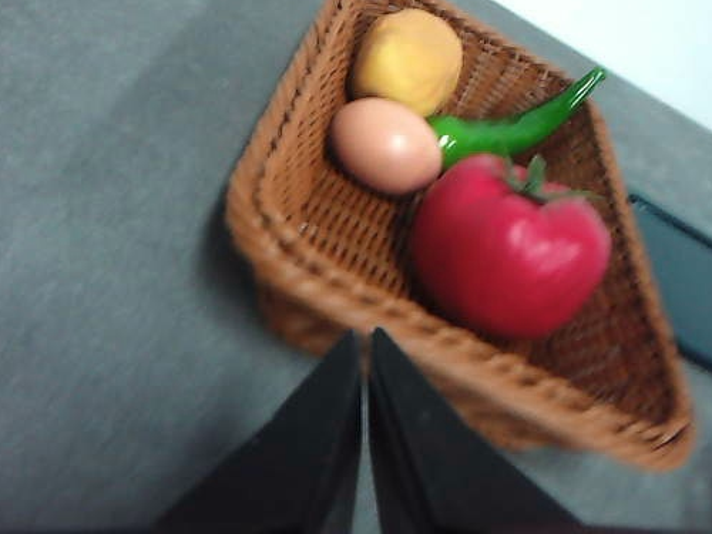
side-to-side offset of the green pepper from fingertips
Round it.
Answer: right 9 cm
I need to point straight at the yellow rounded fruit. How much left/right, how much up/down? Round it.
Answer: right 2 cm, then up 1 cm
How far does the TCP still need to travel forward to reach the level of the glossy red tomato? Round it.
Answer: approx. 12 cm
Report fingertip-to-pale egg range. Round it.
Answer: approx. 19 cm
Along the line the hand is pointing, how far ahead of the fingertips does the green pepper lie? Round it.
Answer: approx. 28 cm
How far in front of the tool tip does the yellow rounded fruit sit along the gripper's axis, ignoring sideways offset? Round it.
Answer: approx. 24 cm
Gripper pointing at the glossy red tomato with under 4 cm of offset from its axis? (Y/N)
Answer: N
